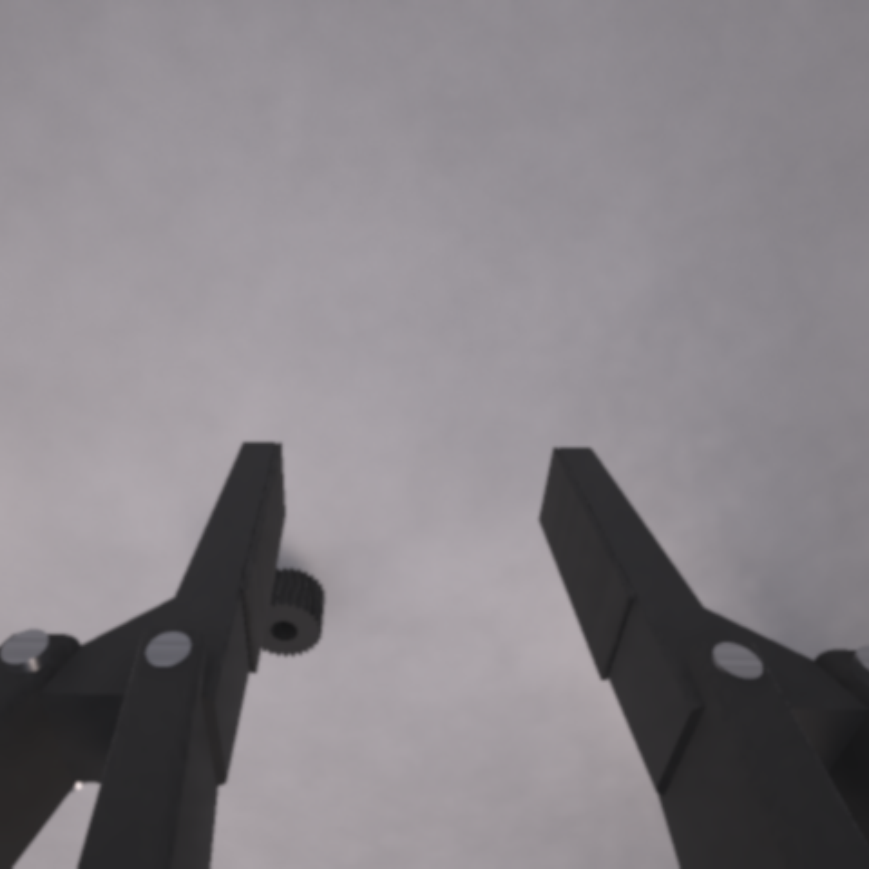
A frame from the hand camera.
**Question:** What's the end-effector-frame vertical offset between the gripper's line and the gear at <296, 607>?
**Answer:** Down: 0.124 metres

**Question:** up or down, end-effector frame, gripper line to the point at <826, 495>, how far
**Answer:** Down: 0.081 metres

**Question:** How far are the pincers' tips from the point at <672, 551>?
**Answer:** About 0.198 metres

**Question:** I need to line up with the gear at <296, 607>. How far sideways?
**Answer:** Left: 0.037 metres

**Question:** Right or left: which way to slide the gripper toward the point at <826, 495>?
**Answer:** Right

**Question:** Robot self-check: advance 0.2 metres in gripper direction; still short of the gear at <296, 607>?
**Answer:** No

